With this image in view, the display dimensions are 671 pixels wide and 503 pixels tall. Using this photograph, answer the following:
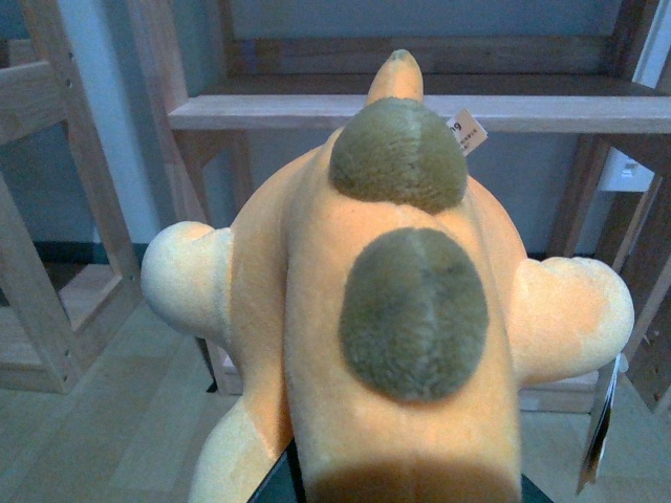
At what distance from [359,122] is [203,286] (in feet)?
0.279

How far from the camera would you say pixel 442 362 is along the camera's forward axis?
2.19 inches

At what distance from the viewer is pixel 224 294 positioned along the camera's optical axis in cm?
13.1

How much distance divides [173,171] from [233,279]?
433mm

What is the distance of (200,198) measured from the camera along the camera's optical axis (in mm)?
556

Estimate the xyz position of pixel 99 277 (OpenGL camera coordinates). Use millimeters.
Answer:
(-552, -49, -968)

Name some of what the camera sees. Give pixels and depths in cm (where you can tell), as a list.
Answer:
- wooden shelf board [316, 110]
- dark tag [598, 430]
- pale wooden floor [116, 420]: 70.5 cm
- plush toy [398, 315]: 5.6 cm
- small white tag [467, 130]

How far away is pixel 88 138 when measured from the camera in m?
0.772

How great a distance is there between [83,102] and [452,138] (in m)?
0.866

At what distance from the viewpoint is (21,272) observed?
2.273 feet

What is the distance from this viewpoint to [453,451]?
58mm

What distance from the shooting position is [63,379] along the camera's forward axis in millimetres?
778

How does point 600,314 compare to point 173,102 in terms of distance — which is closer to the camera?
point 600,314

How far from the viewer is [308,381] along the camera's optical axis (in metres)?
0.066

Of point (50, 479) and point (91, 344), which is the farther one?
point (91, 344)

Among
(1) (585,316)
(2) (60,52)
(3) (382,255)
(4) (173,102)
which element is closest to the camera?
(3) (382,255)

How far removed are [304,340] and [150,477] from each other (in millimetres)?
698

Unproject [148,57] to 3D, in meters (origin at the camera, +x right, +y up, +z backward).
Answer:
(-0.204, 0.218, -0.452)
